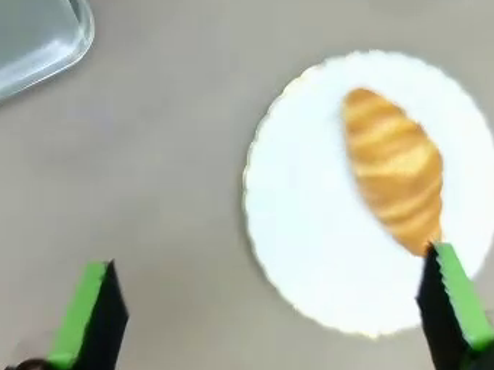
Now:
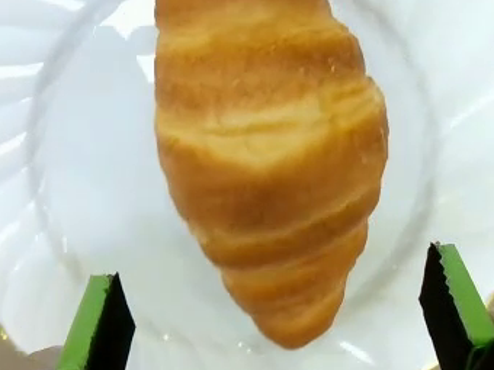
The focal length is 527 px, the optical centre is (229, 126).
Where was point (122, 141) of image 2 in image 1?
[337, 191]
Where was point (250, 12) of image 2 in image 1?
[390, 122]
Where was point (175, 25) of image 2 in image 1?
[364, 133]
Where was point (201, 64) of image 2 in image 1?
[381, 144]
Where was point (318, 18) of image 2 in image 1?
[408, 118]
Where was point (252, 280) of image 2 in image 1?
[413, 225]
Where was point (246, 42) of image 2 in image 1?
[393, 132]
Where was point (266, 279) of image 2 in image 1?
[418, 222]
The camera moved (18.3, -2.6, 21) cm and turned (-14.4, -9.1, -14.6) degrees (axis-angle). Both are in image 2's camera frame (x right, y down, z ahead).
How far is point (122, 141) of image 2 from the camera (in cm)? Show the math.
In image 1: (337, 191)
Lens distortion: small
Without the rotation = (337, 191) rotated by (14.4, 9.1, 14.6) degrees = (423, 96)
Parallax in x = 423 - 122 = 301 px
Pixels from centre = 423 - 229 = 194 px
Depth = (focal length · move right - pixels from centre · move ahead) / parallax = (527 · 18.3 - 194 · 21) / 301 = (9644.1 - 4074) / 301 = 5570.1 / 301 = 18.5 cm
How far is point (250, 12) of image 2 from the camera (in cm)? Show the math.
In image 1: (390, 122)
Lens distortion: too large to triangulate
Depth by eye ≈ 14.1 cm
